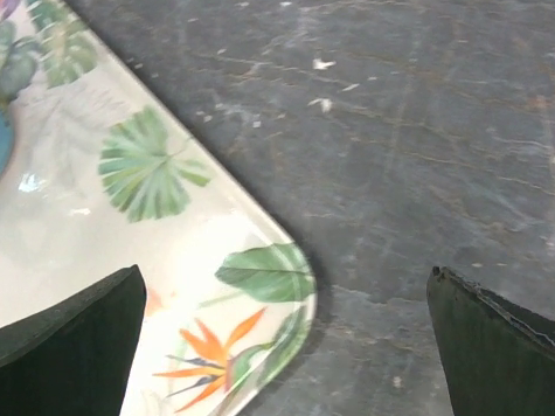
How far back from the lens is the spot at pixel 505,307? Approx. 10.6 cm.
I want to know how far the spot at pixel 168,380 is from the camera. Approx. 28.5 cm.
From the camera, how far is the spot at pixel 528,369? Approx. 8.6 cm.
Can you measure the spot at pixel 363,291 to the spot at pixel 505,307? Approx. 17.0 cm.
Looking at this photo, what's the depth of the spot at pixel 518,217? Approx. 26.2 cm.
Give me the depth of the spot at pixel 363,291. Approx. 27.4 cm.
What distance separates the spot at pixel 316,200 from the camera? Approx. 28.7 cm.
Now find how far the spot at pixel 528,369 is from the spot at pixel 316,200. Approx. 20.5 cm.
